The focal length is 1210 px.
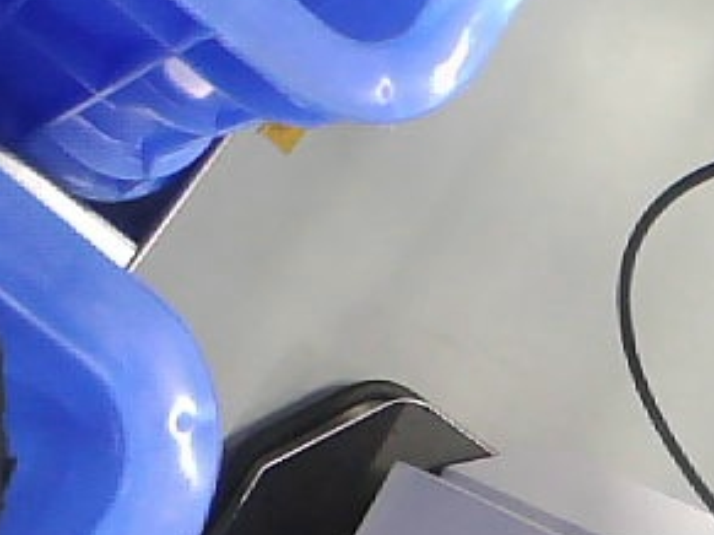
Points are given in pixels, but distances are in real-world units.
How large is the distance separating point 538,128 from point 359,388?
356mm

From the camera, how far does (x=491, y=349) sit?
48.95 inches

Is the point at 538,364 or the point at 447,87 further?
the point at 538,364

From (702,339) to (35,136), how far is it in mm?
1142

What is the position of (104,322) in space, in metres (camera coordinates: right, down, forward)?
(-0.038, 0.008, 0.185)

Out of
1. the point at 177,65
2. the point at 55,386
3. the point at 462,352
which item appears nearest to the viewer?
the point at 55,386

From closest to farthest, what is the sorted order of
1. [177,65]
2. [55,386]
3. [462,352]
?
1. [55,386]
2. [177,65]
3. [462,352]

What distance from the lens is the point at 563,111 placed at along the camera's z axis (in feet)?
4.33

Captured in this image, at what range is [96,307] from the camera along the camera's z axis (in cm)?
18.5

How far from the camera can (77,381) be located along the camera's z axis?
0.631 ft

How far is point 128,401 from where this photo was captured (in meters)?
0.19

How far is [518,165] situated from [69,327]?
1131mm

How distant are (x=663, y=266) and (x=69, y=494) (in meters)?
1.22

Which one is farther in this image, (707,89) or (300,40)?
(707,89)

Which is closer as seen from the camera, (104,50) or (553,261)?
(104,50)

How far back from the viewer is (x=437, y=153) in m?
1.25

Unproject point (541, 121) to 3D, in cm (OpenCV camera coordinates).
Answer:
(20.1, -15.8, 130.7)

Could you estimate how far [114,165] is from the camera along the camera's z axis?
0.33 metres

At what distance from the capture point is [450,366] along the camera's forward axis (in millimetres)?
1221

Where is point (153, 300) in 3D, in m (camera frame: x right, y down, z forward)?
(-0.031, 0.005, 0.189)

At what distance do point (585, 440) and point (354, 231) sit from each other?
1.067 feet

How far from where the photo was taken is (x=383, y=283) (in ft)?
3.95

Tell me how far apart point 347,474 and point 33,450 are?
865 mm
